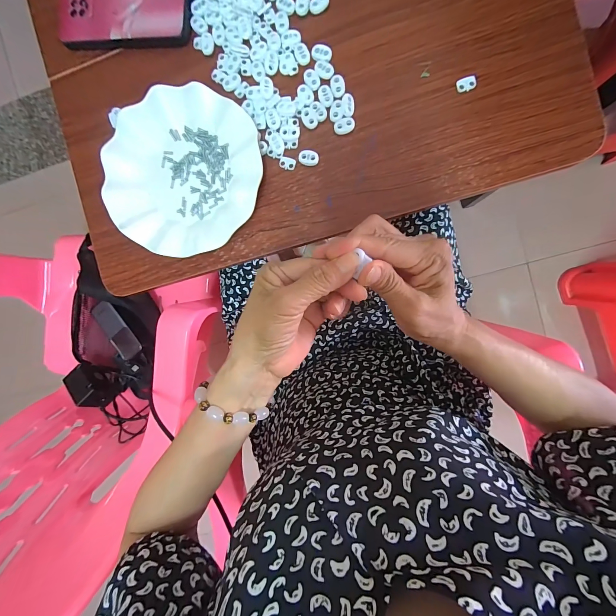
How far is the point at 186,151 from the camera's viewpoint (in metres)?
0.346

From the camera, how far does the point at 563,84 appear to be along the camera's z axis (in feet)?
0.968

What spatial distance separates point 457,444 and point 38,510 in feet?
1.930

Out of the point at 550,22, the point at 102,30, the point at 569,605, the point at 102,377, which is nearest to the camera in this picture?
the point at 569,605

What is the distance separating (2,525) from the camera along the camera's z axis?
0.410 metres

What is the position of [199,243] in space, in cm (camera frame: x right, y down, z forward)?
(-12.6, -7.6, 33.6)

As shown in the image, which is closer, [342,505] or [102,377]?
[342,505]

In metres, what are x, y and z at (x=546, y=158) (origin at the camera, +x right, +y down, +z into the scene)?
(0.247, -0.155, 0.299)

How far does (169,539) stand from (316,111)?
45.0 cm

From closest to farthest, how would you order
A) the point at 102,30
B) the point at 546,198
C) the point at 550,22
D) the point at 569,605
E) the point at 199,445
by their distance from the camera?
the point at 569,605
the point at 199,445
the point at 550,22
the point at 102,30
the point at 546,198

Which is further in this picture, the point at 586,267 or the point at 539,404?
the point at 586,267

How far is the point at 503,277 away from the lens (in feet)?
2.711

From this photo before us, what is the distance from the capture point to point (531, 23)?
0.295 meters

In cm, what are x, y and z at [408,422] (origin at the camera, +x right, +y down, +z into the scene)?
(8.3, 9.4, 23.7)

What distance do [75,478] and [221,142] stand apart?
0.567 m

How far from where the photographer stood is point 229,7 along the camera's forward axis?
0.327 metres

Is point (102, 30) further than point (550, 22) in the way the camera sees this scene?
Yes

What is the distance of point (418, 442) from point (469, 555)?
0.066 metres

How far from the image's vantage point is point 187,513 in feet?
0.879

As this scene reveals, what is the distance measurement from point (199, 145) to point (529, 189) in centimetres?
79.9

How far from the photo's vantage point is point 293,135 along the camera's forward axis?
328mm

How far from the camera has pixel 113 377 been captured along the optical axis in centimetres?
62.1

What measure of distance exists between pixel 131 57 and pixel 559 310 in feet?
3.461
